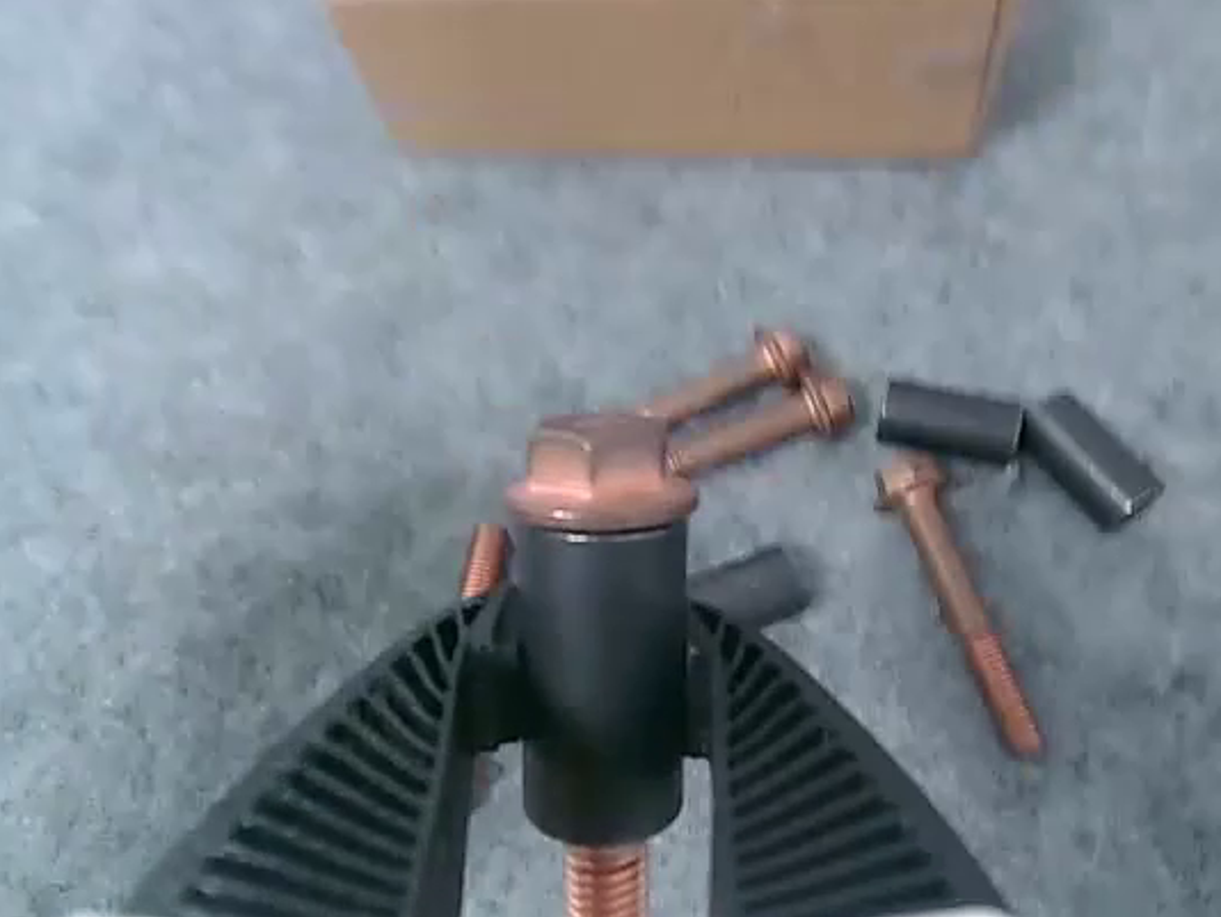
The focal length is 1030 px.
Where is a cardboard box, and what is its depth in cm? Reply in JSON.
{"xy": [780, 28], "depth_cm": 27.1}
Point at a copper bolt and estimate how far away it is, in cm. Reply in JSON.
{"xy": [913, 483], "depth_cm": 25.3}
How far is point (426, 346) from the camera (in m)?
0.31
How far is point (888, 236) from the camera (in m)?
0.31
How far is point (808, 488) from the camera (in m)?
0.27
